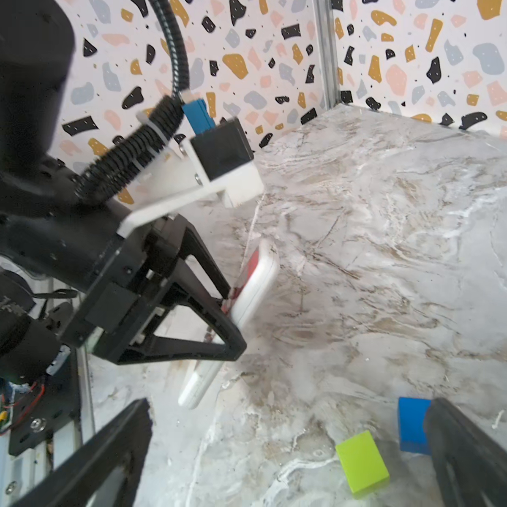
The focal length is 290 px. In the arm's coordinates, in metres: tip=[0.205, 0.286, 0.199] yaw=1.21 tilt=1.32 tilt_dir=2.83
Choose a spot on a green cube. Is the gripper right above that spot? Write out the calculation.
Green cube: at (361, 462)
Where the gripper would land: below the image
Gap right in the image ≈ 0.022 m
Gap up in the image ≈ 0.023 m
Image right, in the arm's axes = (cos(yaw), sin(yaw)) = (cos(1.21), sin(1.21)) = (0.353, 0.936)
Image up, in the arm's axes = (-sin(yaw), cos(yaw)) = (-0.936, 0.353)
Move = gap right * image right + gap up * image up = 0.022 * (0.353, 0.936) + 0.023 * (-0.936, 0.353) = (-0.014, 0.029) m
Target = tip + move = (0.205, 0.286) + (-0.014, 0.029) = (0.191, 0.315) m
Distance to move = sqrt((-0.014)^2 + 0.029^2) = 0.032 m
Lined up (within 0.02 m)? 0.032 >= 0.02, so no
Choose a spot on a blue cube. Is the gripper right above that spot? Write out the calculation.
Blue cube: at (412, 407)
Where the gripper would land: below the image
Gap right in the image ≈ 0.068 m
Gap up in the image ≈ 0.055 m
Image right, in the arm's axes = (cos(yaw), sin(yaw)) = (cos(1.21), sin(1.21)) = (0.353, 0.936)
Image up, in the arm's axes = (-sin(yaw), cos(yaw)) = (-0.936, 0.353)
Move = gap right * image right + gap up * image up = 0.068 * (0.353, 0.936) + 0.055 * (-0.936, 0.353) = (-0.027, 0.083) m
Target = tip + move = (0.205, 0.286) + (-0.027, 0.083) = (0.178, 0.369) m
Distance to move = sqrt((-0.027)^2 + 0.083^2) = 0.087 m
Lined up (within 0.02 m)? 0.087 >= 0.02, so no
